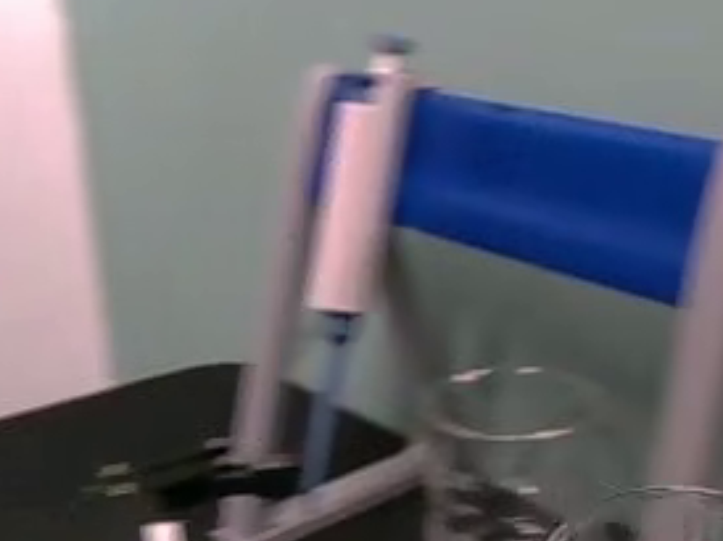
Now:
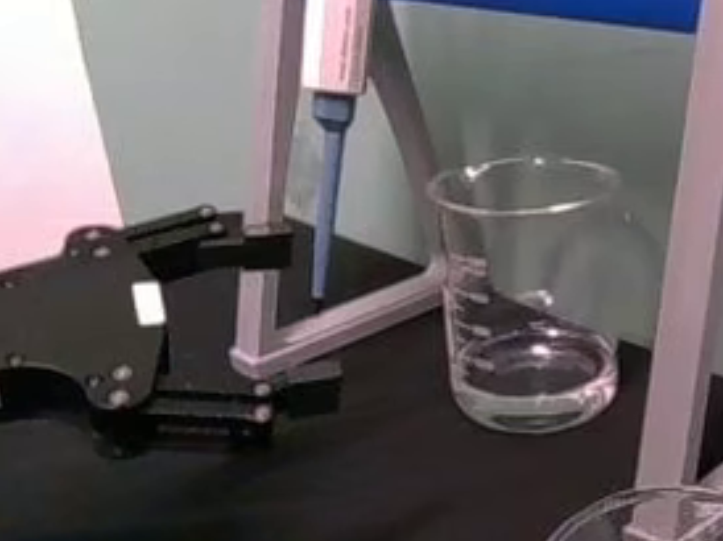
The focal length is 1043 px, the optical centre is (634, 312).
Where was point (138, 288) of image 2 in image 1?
[150, 529]
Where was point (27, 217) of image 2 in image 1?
[13, 345]
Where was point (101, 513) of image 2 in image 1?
out of view
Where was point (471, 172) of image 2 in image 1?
[463, 378]
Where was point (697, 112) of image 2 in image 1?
[681, 384]
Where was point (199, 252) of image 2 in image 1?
[210, 484]
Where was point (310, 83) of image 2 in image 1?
[319, 296]
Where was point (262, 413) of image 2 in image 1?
out of view
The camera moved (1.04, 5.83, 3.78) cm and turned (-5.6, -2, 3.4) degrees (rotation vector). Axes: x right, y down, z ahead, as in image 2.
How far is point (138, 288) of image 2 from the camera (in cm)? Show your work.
Same point in image 1: (150, 529)
Lens distortion: small
Without the rotation = (150, 529) rotated by (5.6, 2, -3.4) degrees = (211, 448)
Shift in y = 448 − 288 = 160 px
Pixels from centre = 448 − 312 = 136 px
Depth = (focal length × move down − pixels from centre × move ahead) / shift = (1043 × 5.83 − 136 × 3.78) / 160 = (6080.69 − 514.08) / 160 = 5566.61 / 160 = 34.8 cm
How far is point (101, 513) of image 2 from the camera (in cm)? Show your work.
Same point in image 1: out of view, so can't triangulate
Depth ≈ 45.0 cm
